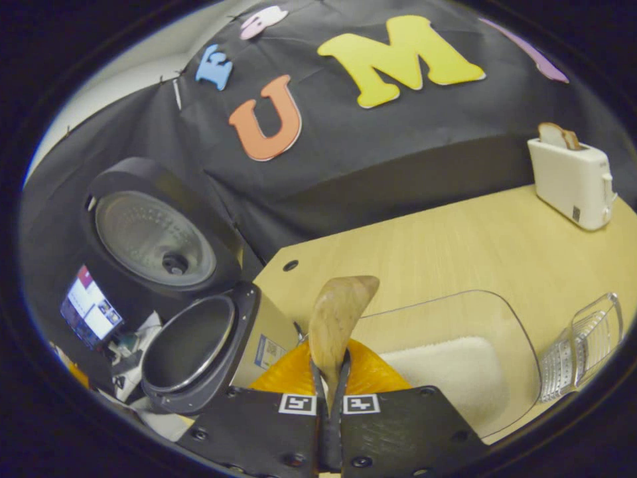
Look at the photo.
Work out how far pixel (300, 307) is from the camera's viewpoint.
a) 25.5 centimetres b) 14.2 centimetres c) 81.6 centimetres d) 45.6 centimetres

d

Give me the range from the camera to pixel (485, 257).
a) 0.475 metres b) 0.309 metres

b

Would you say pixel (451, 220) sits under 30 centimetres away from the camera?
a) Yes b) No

b

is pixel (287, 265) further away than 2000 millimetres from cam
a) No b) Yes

a

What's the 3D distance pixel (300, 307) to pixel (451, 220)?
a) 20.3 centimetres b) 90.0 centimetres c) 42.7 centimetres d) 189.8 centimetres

c

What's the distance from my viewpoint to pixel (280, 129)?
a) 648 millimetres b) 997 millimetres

a

